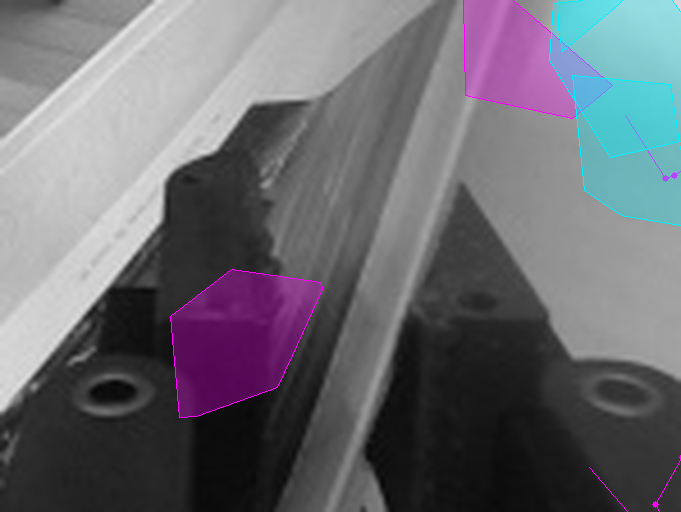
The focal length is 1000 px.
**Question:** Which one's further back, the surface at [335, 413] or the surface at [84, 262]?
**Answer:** surface at [84, 262]

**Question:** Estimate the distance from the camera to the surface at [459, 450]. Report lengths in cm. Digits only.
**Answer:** 7.8

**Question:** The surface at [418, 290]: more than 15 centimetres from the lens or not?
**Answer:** no

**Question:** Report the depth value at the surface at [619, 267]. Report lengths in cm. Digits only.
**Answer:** 15.7

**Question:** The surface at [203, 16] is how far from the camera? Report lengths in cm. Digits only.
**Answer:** 19.8

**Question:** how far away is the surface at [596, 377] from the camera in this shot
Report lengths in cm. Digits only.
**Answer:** 7.5

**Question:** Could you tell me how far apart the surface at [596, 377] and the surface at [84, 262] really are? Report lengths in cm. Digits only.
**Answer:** 11.0

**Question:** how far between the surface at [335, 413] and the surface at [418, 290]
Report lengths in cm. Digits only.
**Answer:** 1.2

